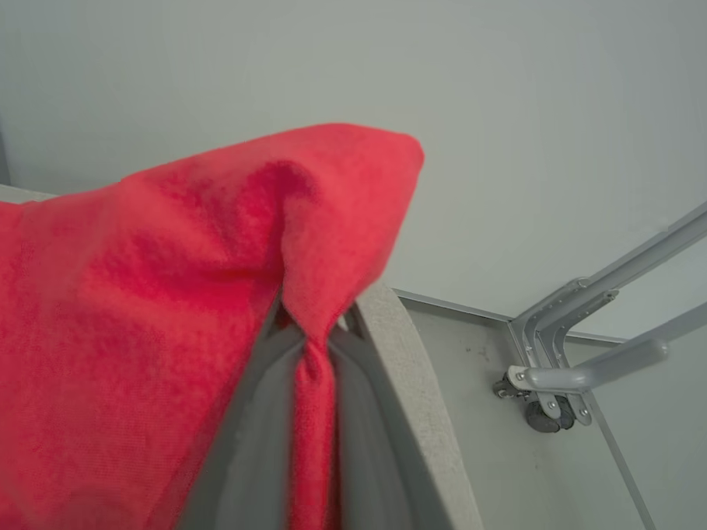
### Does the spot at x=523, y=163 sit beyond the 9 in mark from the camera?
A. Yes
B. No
A.

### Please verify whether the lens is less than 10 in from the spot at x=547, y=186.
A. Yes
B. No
B.

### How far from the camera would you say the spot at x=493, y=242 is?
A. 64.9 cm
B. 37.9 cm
A.

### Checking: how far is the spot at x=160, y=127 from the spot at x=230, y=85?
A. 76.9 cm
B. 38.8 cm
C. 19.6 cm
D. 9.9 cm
D.

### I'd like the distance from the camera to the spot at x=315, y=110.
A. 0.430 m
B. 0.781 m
A.

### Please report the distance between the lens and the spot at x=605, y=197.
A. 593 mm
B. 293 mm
A.

